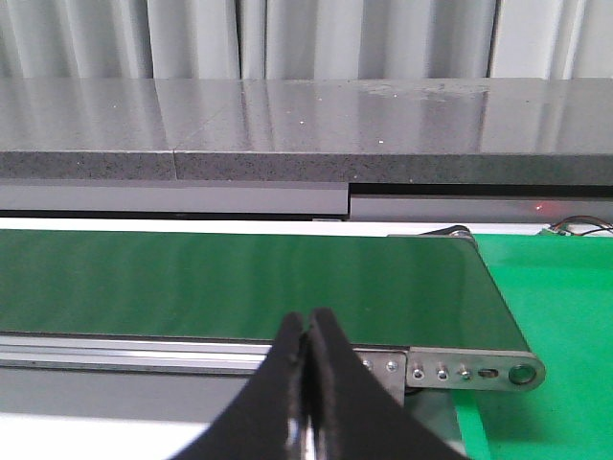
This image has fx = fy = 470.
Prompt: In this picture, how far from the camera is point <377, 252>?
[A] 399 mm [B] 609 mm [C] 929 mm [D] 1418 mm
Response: A

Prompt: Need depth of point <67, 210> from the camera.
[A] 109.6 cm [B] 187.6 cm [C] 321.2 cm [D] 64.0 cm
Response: D

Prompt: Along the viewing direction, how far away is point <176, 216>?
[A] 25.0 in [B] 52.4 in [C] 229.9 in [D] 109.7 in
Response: A

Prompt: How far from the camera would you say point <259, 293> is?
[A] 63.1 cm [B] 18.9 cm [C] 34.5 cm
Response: C

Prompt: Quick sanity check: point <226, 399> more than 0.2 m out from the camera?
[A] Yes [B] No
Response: A

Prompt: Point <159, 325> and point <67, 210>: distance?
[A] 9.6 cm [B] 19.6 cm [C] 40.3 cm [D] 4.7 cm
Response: C

